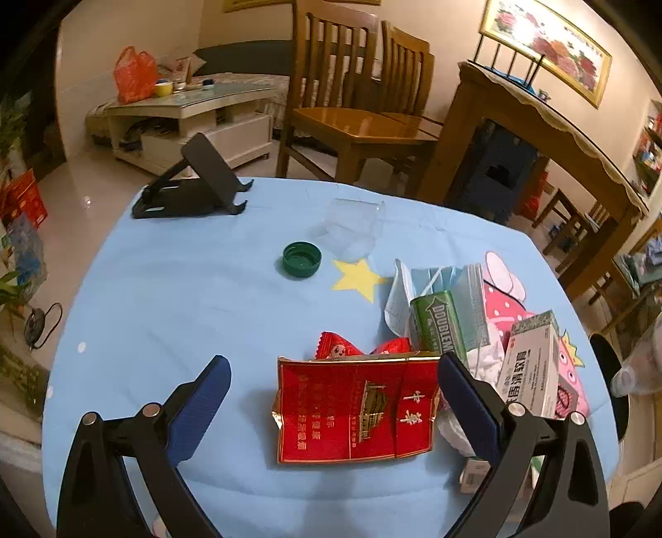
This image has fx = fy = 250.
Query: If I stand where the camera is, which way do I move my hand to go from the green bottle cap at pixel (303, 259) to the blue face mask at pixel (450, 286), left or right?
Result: right
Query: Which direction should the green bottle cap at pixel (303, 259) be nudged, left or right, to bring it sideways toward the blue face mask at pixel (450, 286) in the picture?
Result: right
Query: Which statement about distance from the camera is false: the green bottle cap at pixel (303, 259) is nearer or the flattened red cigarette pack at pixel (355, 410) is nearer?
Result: the green bottle cap is nearer
